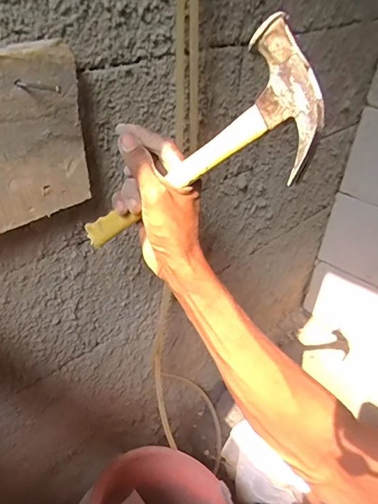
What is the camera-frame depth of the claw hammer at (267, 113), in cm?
38.9
